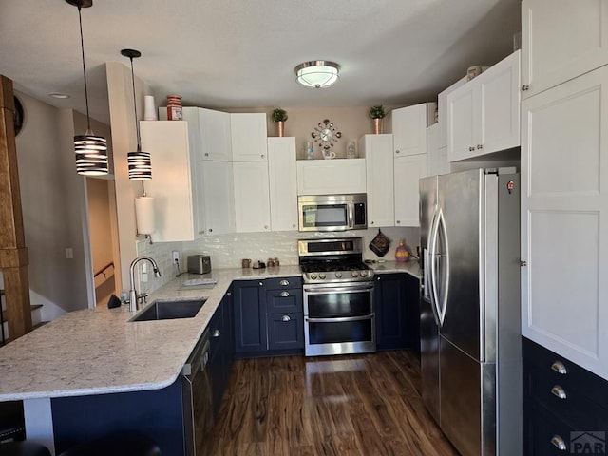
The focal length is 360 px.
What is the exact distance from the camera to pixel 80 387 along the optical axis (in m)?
1.39

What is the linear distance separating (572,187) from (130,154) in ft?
8.13

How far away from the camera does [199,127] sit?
342cm

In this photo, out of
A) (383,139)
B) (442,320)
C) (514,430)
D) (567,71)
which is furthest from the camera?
(383,139)

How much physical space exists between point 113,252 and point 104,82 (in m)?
3.52

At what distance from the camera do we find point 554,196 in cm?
157

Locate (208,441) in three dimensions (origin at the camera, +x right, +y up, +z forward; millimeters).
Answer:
(-627, -1401, 2336)

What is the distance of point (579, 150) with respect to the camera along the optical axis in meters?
1.43

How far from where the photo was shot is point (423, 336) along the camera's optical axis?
2699 millimetres

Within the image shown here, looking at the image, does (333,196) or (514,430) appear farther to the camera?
(333,196)

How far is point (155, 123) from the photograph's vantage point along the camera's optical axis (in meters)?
2.82

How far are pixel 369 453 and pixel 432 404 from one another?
1.97 feet

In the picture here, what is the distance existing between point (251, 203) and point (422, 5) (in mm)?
2427

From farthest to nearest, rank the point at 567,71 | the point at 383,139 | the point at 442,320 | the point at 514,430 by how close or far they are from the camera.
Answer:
the point at 383,139, the point at 442,320, the point at 514,430, the point at 567,71

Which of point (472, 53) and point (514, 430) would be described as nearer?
point (514, 430)

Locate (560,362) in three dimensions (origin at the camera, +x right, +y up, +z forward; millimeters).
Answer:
(1122, -589, 1559)

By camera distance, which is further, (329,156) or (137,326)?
(329,156)

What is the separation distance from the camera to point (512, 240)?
6.21 feet

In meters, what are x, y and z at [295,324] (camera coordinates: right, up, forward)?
(-0.08, -1.00, 3.70)

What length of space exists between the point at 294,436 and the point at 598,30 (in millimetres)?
2714

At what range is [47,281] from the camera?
3947mm

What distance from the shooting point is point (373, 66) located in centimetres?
288

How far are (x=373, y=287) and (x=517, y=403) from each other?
5.99 feet
